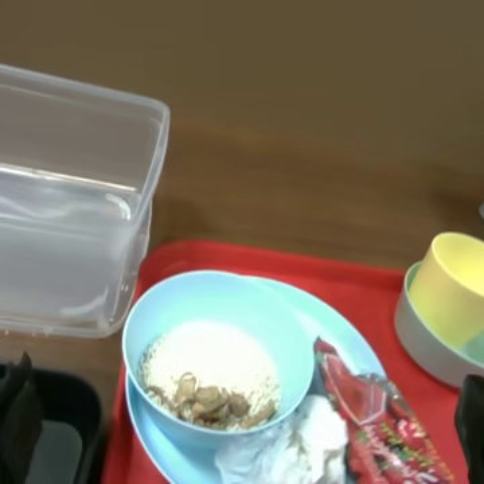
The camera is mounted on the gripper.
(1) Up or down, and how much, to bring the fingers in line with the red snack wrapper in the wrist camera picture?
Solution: Down: 16.5 cm
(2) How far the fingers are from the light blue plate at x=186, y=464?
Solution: 19.5 cm
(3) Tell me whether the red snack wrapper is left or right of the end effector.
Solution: Right
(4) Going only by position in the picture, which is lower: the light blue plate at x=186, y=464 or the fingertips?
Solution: The light blue plate at x=186, y=464
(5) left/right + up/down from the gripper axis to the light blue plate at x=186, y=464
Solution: Left: 3.6 cm / down: 16.1 cm
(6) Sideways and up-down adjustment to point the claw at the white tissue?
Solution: Right: 2.7 cm / down: 14.5 cm
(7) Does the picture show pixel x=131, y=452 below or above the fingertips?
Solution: Below
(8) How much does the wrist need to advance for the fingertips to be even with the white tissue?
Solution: 9.8 cm
